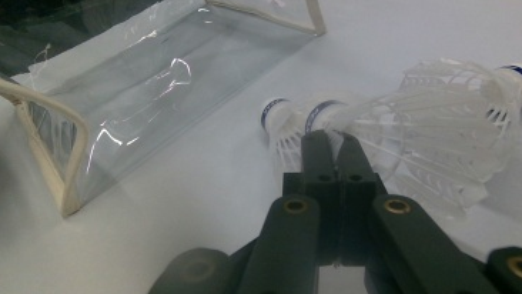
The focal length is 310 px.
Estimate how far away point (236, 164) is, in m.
0.199
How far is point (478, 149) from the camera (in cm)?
11.8
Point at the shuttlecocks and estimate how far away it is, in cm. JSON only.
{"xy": [439, 130], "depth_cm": 12.3}
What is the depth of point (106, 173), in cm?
22.1
